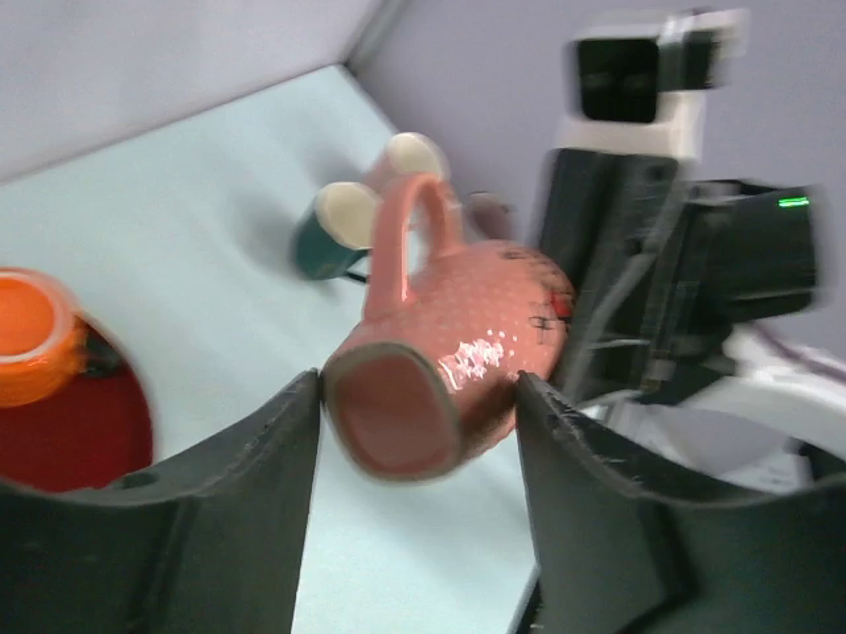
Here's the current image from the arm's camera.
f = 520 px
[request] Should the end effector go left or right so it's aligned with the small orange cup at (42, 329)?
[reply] left
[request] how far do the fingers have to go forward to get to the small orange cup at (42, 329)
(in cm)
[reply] 14.7 cm
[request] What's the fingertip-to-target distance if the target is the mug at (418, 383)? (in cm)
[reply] 1.9 cm
